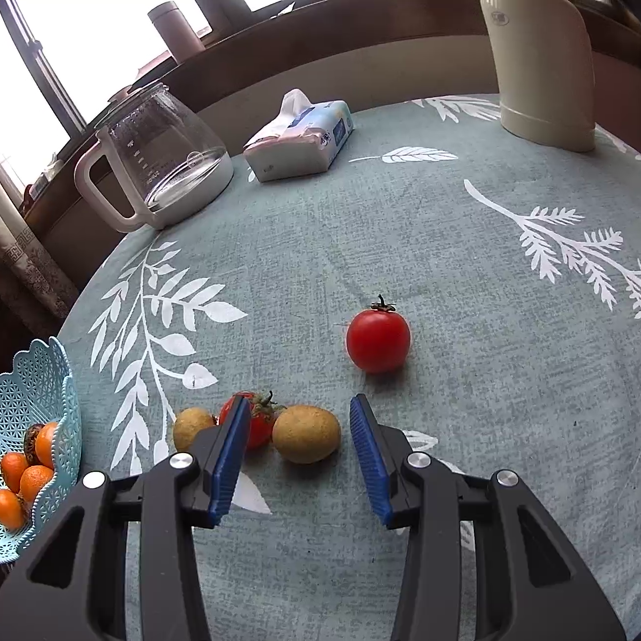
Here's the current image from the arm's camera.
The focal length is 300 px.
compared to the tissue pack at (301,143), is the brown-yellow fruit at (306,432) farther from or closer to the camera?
closer
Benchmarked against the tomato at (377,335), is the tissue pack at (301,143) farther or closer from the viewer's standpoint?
farther
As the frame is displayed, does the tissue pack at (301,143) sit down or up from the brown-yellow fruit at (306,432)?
up
